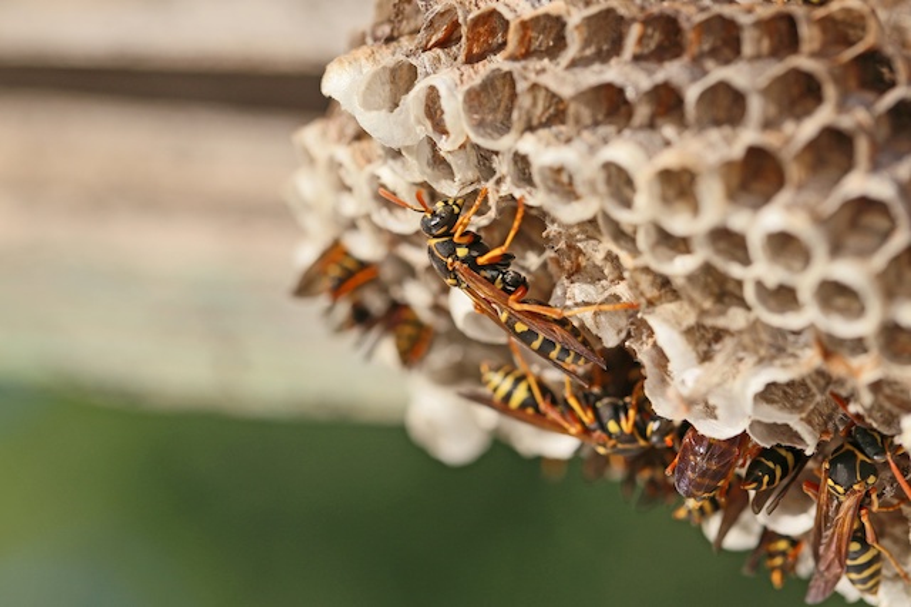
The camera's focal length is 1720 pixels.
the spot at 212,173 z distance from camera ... 179 mm.
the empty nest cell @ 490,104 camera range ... 115 mm.
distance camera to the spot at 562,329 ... 120 mm.
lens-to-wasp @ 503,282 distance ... 124 mm.
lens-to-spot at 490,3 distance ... 115 mm.
